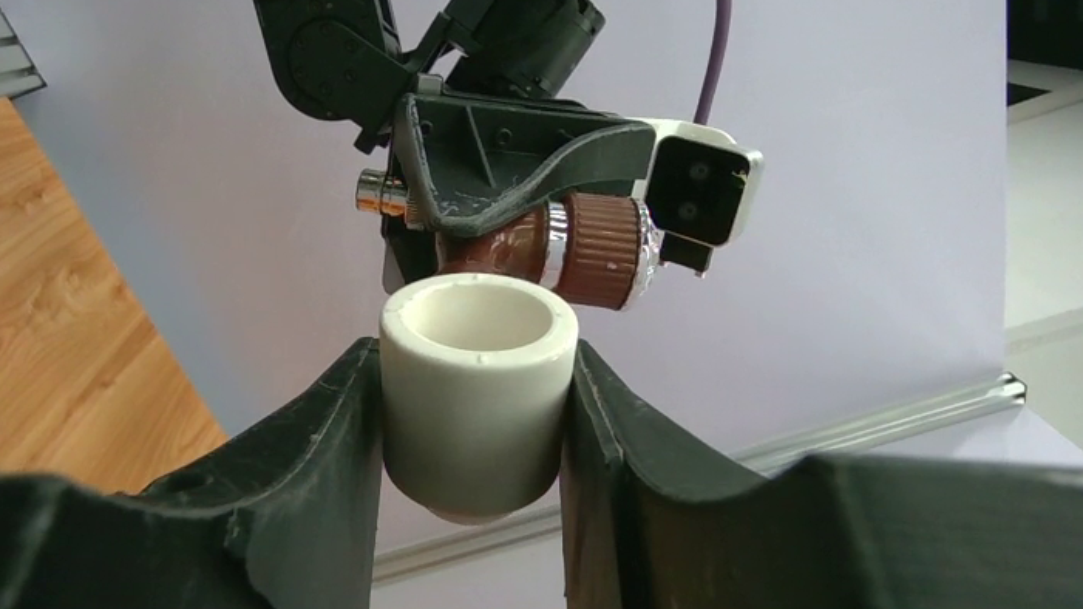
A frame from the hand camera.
What's the short white elbow fitting @ (476, 328)'s width? In centimetres, please. -> 3.2cm
I'd like the real length of the short white elbow fitting @ (476, 328), please. In centimetres, please. -> 4.7cm
Find the depth of the short white elbow fitting @ (476, 328). In centimetres, please. -> 12.9cm
